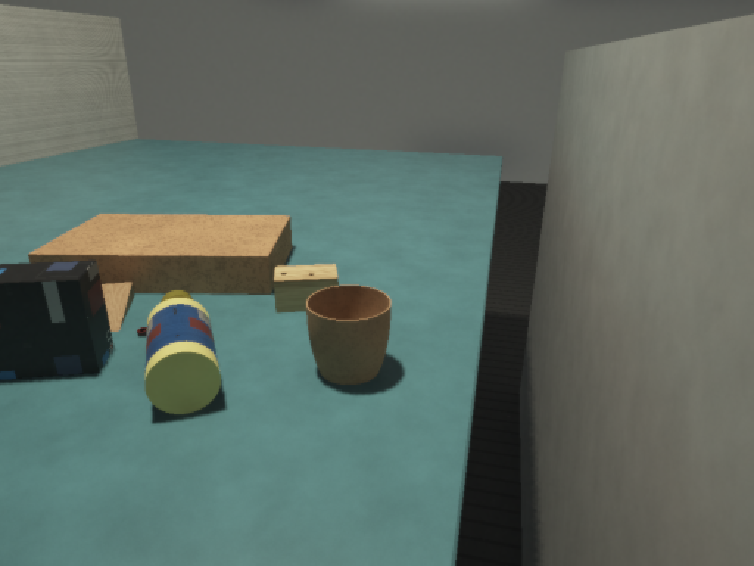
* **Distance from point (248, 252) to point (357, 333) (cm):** 22.8 cm
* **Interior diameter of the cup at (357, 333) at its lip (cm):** 6.5 cm
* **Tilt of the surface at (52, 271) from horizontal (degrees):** 0°
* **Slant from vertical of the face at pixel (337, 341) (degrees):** 3°
